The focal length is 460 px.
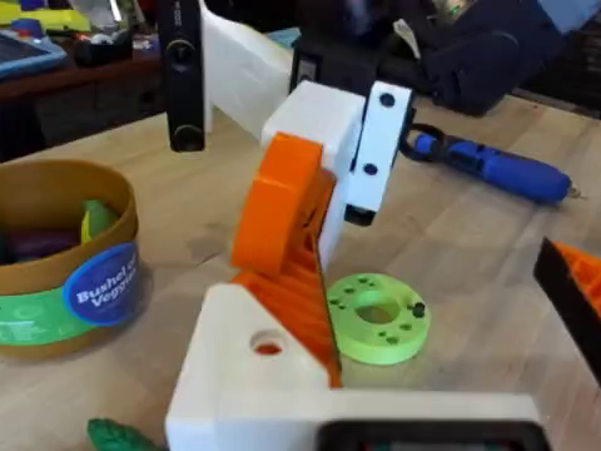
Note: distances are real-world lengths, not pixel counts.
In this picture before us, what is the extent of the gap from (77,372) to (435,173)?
1.494ft

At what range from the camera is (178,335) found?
35.7cm

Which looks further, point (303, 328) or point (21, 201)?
point (21, 201)

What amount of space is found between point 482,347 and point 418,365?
0.058 meters

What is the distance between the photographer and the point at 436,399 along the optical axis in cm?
8.1

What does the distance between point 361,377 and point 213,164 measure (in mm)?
349

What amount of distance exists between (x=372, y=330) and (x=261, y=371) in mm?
252

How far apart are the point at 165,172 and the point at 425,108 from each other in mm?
455

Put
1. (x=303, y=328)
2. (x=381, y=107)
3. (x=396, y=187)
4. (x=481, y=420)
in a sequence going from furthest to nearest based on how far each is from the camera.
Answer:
(x=396, y=187) > (x=381, y=107) > (x=303, y=328) > (x=481, y=420)

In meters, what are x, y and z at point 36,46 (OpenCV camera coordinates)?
(-0.583, -0.396, 1.053)

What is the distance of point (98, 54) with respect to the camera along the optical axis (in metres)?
1.054

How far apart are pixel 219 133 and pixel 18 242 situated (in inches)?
13.78

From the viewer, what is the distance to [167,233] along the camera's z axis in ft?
1.512

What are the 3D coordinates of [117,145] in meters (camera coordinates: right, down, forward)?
(-0.238, -0.103, 0.610)

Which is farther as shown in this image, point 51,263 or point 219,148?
point 219,148

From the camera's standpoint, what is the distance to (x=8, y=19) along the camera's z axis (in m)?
1.279

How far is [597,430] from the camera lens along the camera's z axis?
29.9 cm

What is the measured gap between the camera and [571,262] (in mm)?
146

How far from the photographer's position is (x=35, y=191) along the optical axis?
1.182ft

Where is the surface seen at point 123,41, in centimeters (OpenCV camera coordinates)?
(-41.0, -42.6, 109.0)

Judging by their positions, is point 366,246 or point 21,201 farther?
point 366,246

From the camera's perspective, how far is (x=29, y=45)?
104.8cm

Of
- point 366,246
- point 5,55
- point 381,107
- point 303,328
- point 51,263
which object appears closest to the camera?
point 303,328
